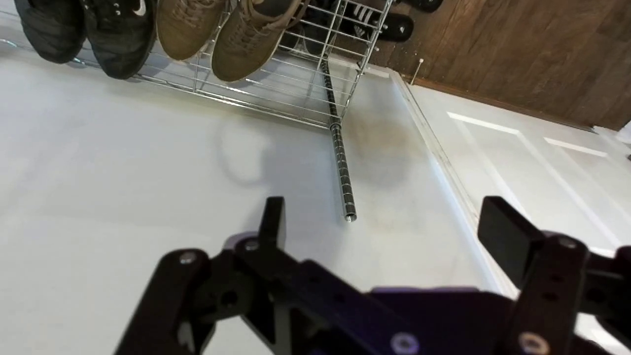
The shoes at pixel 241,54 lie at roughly 30.0 inches from the camera.
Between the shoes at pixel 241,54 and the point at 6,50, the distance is 20.2 inches.
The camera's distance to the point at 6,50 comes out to 30.9 inches.
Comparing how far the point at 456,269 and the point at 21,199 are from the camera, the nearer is the point at 21,199.
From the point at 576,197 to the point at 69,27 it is 50.5 inches.
